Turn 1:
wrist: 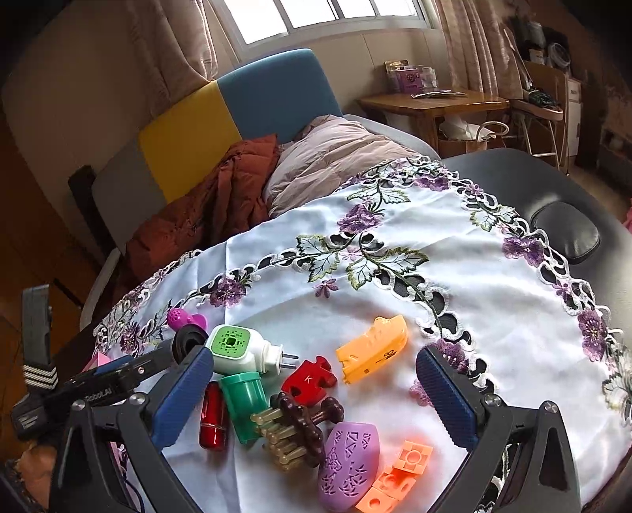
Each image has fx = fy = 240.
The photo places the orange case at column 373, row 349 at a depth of nineteen centimetres.
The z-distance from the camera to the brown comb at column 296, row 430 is thirteen centimetres.
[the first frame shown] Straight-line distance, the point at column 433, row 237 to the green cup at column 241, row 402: twenty-seven centimetres.
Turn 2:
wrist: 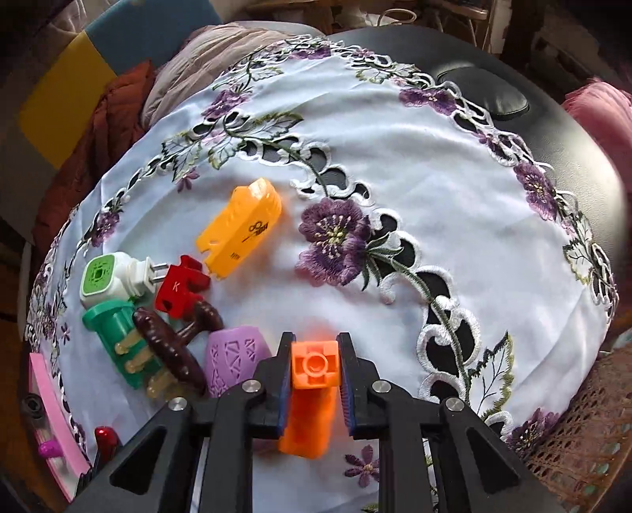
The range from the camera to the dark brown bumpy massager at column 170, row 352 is ten centimetres.
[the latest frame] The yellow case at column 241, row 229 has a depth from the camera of fourteen centimetres.
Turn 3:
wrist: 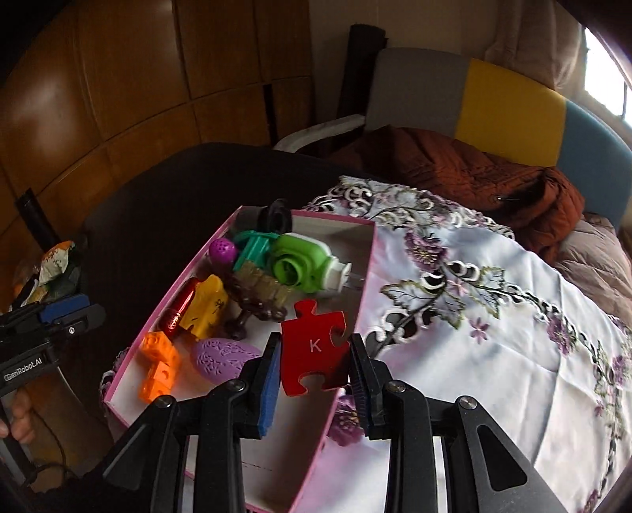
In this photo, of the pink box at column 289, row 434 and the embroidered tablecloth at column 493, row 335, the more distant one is the embroidered tablecloth.
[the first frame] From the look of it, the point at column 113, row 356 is thirty-two centimetres from the camera.
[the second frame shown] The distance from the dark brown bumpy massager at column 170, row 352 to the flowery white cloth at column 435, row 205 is eighteen centimetres.
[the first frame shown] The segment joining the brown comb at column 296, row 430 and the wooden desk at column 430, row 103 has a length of ninety-six centimetres.
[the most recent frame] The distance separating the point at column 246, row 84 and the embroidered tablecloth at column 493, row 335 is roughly one hundred twenty-three centimetres.
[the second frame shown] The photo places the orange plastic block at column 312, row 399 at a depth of ten centimetres.
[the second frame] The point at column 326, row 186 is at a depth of seventeen centimetres.
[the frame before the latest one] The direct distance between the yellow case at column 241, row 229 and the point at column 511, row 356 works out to nineteen centimetres.
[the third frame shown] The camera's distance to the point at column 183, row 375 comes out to nineteen centimetres.
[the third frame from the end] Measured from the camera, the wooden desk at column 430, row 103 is sixty-two centimetres away.
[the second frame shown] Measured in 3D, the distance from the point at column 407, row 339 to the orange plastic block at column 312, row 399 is six centimetres.
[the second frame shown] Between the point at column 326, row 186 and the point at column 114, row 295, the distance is eighteen centimetres.
